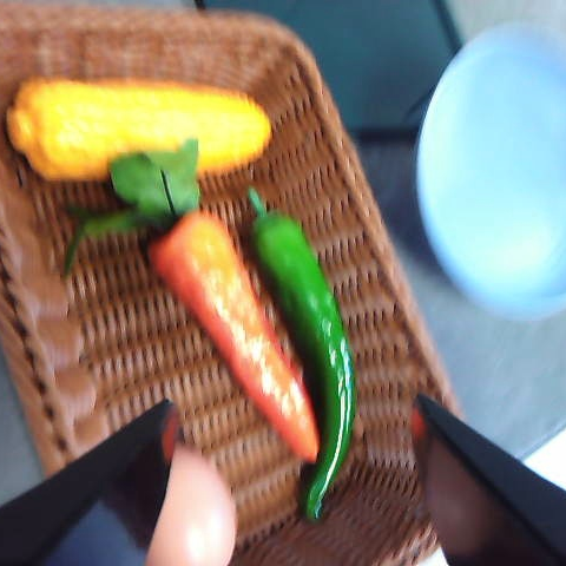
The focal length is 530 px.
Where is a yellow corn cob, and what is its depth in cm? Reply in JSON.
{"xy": [70, 126], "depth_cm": 22.9}
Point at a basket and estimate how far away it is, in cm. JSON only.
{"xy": [99, 342], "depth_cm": 26.1}
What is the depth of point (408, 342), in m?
0.30
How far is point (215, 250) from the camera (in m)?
0.26
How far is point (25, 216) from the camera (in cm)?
24.3
